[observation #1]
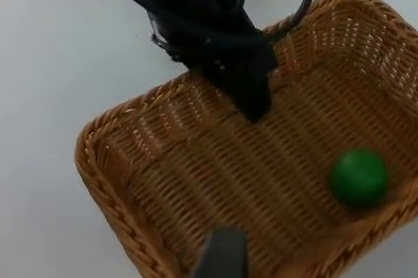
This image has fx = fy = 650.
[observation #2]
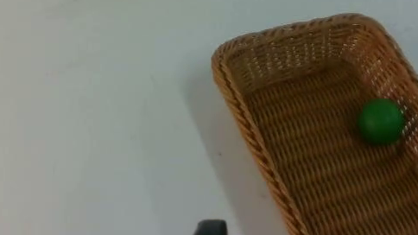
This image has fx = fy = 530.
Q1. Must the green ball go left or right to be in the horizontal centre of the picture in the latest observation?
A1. left

